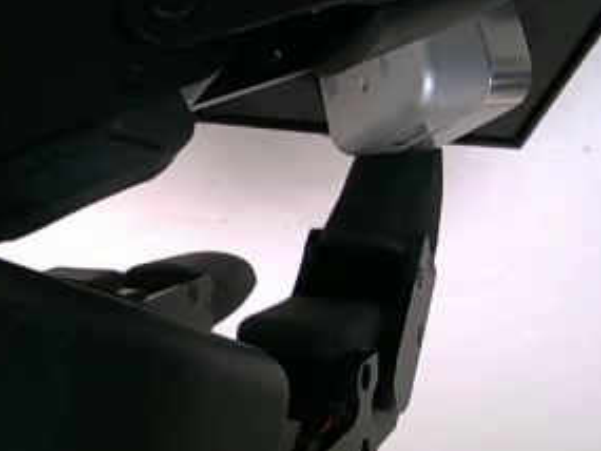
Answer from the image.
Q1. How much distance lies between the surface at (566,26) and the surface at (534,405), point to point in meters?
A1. 0.355 meters

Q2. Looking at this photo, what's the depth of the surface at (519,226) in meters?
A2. 0.317 meters

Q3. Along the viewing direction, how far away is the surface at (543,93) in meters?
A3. 0.188 meters

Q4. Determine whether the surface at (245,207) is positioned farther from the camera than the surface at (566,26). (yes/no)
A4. Yes

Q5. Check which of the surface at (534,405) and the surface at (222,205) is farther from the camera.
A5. The surface at (534,405)

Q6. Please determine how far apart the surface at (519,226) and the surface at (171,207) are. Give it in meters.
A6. 0.129 meters

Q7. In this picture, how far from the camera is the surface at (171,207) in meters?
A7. 0.307 meters

